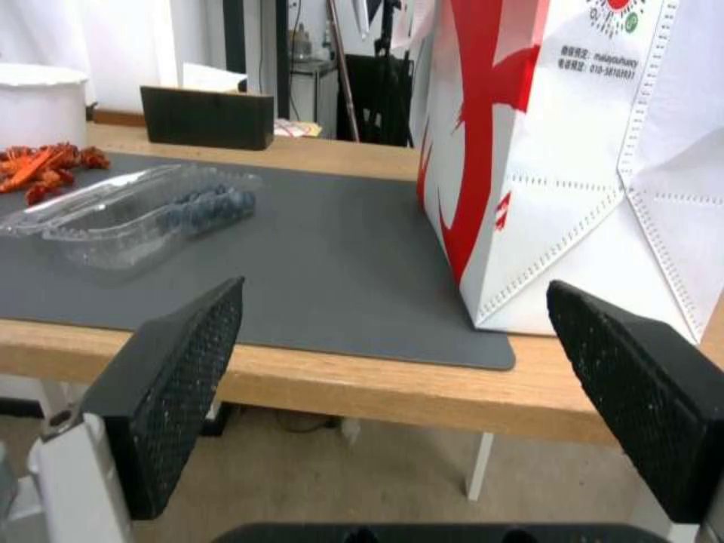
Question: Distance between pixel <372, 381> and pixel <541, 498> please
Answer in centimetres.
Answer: ~112.3 cm

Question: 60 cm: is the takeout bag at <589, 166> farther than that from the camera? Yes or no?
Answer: no

